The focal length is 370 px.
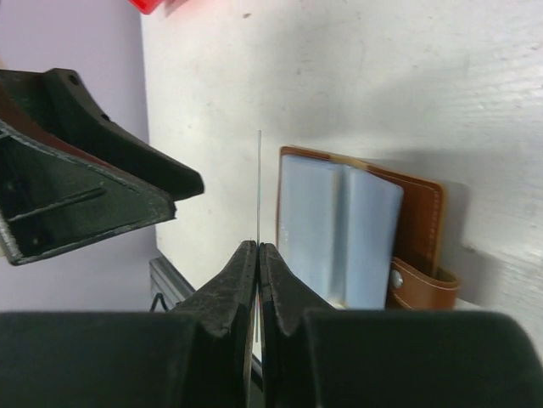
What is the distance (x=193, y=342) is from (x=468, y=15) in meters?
0.193

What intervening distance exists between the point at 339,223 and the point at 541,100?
0.126 m

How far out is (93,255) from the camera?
0.721 metres

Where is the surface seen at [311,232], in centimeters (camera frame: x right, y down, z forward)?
(2.9, 2.0, 26.4)

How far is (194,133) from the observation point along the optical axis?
19.05 inches

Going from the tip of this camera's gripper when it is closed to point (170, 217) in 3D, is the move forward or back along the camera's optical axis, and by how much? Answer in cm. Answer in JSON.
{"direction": "forward", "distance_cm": 3.6}

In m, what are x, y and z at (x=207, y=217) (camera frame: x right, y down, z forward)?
(-0.084, 0.017, 0.479)

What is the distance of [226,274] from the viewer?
103mm

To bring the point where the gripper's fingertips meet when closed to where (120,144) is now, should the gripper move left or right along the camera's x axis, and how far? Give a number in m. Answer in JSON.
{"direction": "left", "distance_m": 0.087}

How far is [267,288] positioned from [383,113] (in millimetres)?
157

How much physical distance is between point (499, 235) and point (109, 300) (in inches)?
29.84

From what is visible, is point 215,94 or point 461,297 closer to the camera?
point 461,297

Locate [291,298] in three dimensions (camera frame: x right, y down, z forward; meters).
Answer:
(0.005, 0.022, 0.086)

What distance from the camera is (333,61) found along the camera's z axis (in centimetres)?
24.6

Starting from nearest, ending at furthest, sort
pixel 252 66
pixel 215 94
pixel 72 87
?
1. pixel 72 87
2. pixel 252 66
3. pixel 215 94

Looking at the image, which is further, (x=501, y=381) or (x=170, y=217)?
(x=170, y=217)

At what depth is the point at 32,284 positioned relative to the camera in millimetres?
673

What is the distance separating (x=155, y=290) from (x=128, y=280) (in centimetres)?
6.3

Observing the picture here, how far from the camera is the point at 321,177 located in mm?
250

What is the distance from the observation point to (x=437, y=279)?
19.1 cm

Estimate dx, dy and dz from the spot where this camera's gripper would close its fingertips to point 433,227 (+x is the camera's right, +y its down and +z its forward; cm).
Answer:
(8.8, -0.6, 3.8)

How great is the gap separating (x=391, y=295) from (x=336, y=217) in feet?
0.196

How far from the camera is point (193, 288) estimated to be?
573mm

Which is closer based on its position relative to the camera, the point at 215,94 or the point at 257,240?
the point at 257,240

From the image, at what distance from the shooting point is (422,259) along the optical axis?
7.62 inches

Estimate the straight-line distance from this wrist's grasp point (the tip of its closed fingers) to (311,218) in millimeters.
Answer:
118

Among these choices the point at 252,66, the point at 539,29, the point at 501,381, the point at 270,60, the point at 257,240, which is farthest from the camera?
the point at 257,240
